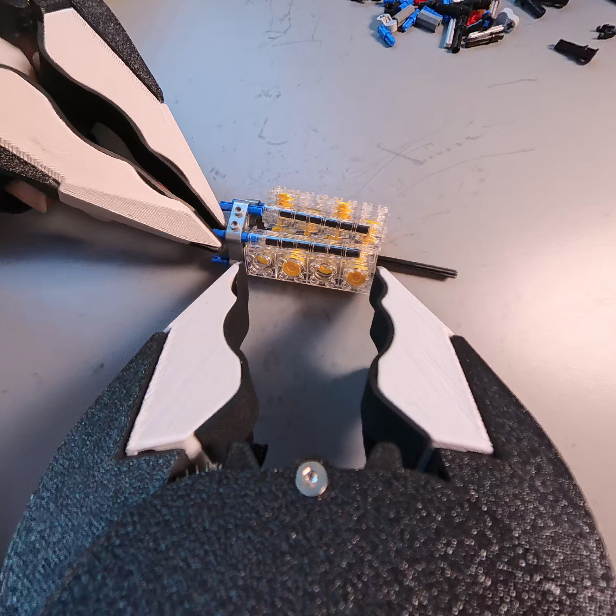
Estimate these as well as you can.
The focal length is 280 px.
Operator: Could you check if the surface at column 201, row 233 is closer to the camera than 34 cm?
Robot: Yep.
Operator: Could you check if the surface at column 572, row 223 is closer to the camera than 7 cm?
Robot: Nope.
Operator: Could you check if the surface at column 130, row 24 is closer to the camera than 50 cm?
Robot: Yep.
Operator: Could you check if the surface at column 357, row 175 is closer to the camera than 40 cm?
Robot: Yep.
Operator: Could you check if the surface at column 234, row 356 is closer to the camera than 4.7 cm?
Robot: Nope.
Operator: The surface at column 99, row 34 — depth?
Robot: 11.2 cm.
